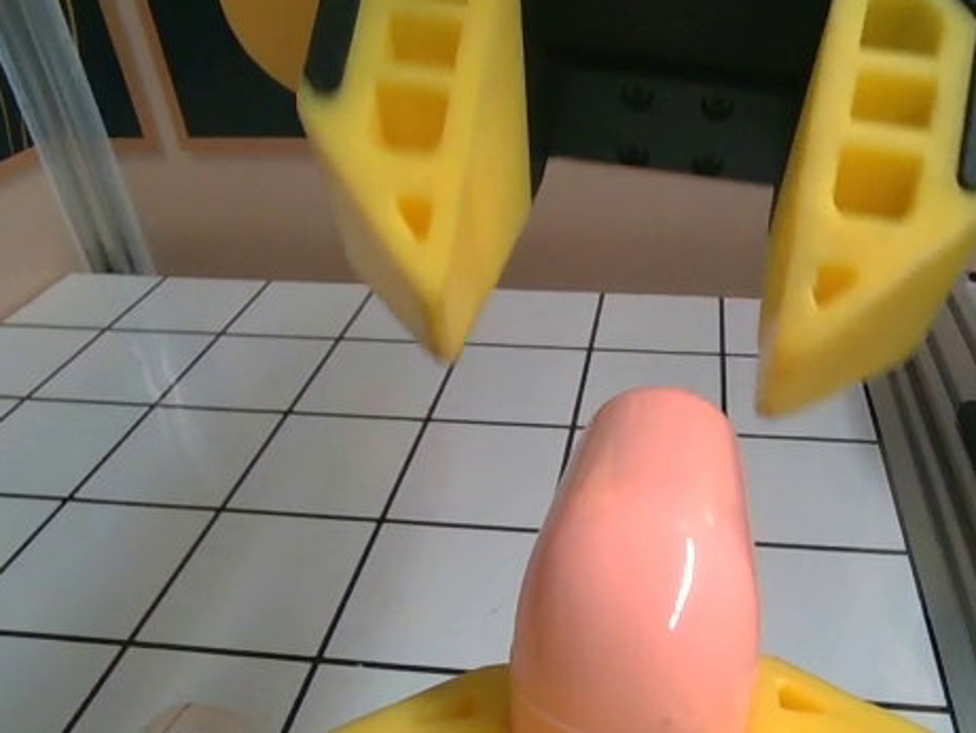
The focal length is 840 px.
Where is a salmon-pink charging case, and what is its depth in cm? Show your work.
Pixel: (634, 657)
Endpoints: (513, 649), (756, 649)
Size in pixels = 756 - 513 = 243 px
Physical size ≈ 2.0 cm
Depth = focal length · physical size / size in pixels = 840 · 2.0 / 243 = 6.9 cm
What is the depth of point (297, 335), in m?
0.669
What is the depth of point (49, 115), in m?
0.721
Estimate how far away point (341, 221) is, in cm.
12.3
